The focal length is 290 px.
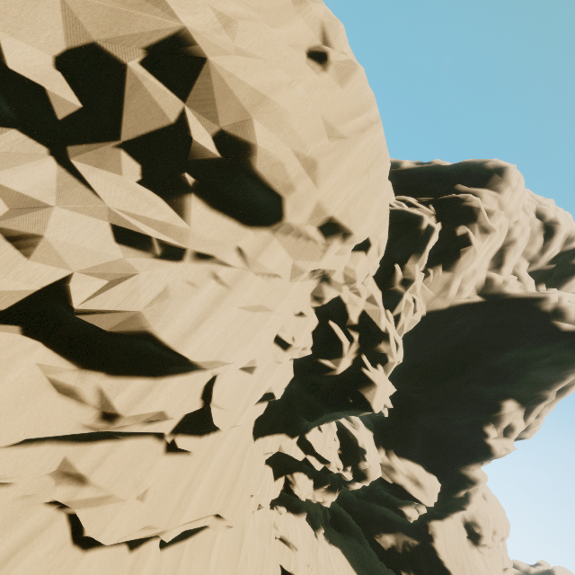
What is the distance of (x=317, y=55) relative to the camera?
8062 millimetres

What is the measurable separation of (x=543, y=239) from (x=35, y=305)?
1326 inches

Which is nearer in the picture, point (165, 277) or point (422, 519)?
point (165, 277)

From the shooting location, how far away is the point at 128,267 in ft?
16.9

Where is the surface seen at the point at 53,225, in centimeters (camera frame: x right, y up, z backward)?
(-352, 93, -433)

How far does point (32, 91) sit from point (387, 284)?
49.5 ft

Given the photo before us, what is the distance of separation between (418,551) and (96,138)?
128ft

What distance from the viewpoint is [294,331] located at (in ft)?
35.4

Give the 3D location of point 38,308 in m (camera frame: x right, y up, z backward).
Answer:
(-4.23, -0.36, -4.88)

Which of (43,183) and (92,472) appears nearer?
(43,183)

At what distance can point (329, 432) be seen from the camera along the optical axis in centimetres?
1886

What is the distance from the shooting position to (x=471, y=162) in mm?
23812

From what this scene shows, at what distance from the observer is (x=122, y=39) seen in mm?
4352

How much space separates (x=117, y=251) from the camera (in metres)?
5.11

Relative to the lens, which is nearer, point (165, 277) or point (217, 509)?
point (165, 277)

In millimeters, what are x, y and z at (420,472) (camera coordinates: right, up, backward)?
(11805, -16336, -25438)

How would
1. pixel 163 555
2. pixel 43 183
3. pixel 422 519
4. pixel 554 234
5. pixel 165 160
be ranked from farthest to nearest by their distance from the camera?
pixel 422 519, pixel 554 234, pixel 163 555, pixel 165 160, pixel 43 183

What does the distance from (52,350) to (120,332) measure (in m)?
1.24

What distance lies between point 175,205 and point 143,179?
679 millimetres

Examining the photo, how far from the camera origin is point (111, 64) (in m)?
4.27

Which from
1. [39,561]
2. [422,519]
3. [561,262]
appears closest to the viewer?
[39,561]

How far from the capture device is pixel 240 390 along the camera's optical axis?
887 centimetres

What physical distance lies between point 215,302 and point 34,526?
598cm
